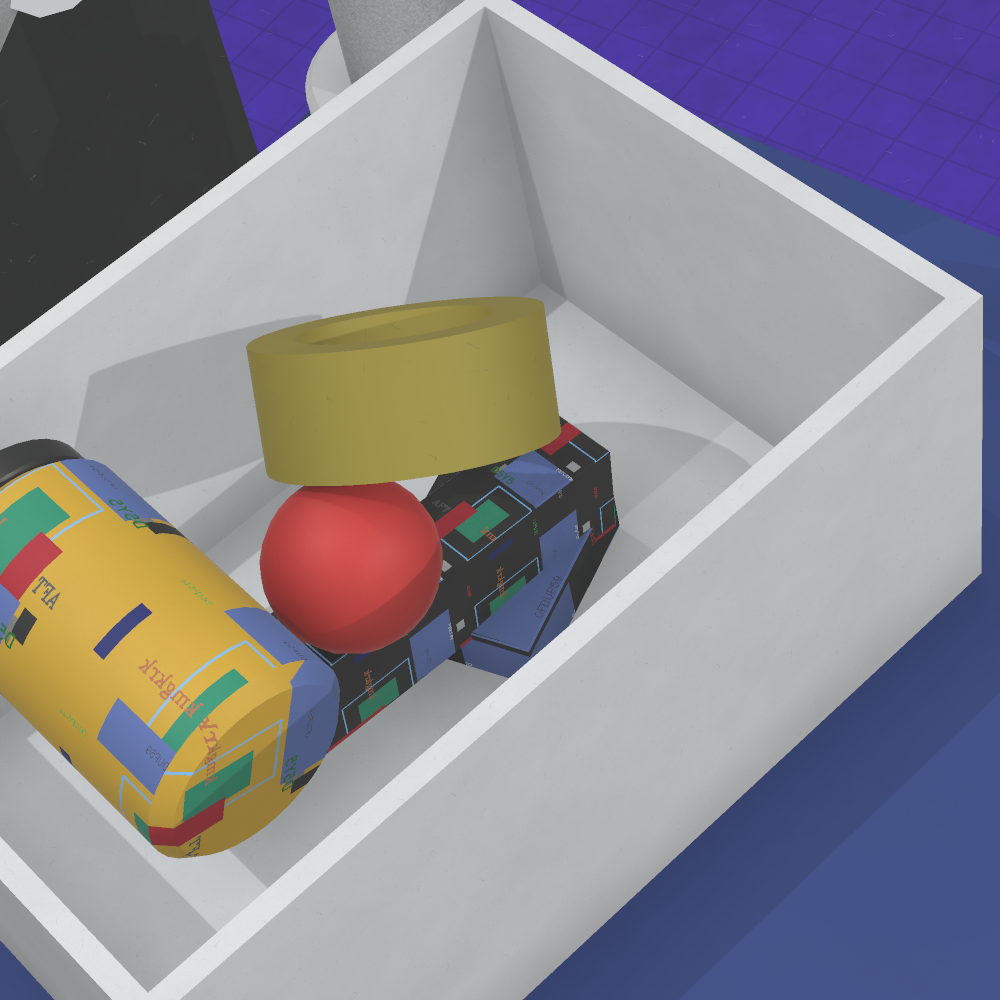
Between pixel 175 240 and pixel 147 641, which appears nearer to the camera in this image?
pixel 147 641

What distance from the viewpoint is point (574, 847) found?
0.88 metres

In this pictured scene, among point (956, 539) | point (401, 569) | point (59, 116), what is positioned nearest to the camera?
point (401, 569)

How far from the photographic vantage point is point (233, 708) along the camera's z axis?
2.681 ft

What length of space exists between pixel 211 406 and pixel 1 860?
0.27 m

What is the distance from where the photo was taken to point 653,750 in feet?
2.89

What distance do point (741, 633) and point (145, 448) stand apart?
10.48 inches

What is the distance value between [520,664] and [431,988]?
165 millimetres

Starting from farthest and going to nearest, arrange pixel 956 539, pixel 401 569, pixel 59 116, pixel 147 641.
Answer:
pixel 59 116, pixel 956 539, pixel 401 569, pixel 147 641

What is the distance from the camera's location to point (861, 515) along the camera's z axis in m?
0.89

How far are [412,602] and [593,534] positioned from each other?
0.13 m

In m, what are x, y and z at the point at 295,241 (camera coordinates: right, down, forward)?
(-0.082, -0.103, 0.991)

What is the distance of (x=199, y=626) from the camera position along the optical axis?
83.5 cm

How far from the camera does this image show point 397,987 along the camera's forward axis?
843mm

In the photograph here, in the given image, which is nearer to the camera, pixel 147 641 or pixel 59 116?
pixel 147 641

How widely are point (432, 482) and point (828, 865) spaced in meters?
0.25

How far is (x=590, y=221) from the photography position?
104.6 centimetres

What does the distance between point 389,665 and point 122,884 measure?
0.451 ft

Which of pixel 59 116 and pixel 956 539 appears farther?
pixel 59 116

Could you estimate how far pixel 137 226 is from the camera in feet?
4.69

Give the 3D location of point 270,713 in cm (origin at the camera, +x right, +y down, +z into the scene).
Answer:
(-7.7, 7.2, 83.1)

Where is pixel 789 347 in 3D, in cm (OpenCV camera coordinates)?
(11.5, -6.0, 98.1)

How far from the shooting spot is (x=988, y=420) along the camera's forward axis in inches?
41.12
